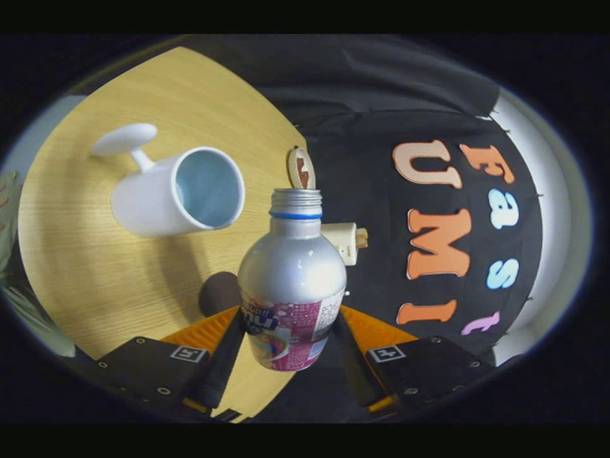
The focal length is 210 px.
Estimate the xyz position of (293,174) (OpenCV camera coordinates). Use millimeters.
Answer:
(-28, -173, 558)

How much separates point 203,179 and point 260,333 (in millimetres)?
146

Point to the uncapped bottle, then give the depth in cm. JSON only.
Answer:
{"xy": [291, 279], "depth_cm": 9.2}

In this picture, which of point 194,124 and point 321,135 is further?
point 321,135

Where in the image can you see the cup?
(176, 194)

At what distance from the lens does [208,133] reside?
242mm

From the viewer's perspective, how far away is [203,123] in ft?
0.752

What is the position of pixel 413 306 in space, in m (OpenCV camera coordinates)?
(0.460, 0.358, 0.719)

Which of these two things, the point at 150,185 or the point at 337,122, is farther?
the point at 337,122

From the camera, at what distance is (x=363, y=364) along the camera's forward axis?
67 millimetres

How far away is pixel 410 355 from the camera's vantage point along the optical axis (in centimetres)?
6.2

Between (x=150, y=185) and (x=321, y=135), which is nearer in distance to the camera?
(x=150, y=185)

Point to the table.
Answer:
(81, 273)

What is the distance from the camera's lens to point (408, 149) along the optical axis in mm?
752

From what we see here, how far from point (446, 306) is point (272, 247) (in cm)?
91.7

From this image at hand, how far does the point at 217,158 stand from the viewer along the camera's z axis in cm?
14.3

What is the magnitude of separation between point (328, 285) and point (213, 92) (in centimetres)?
34.7

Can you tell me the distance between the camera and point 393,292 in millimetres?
754

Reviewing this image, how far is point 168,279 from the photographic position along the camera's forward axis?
7.03 inches

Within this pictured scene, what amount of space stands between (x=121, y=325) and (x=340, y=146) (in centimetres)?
95.3
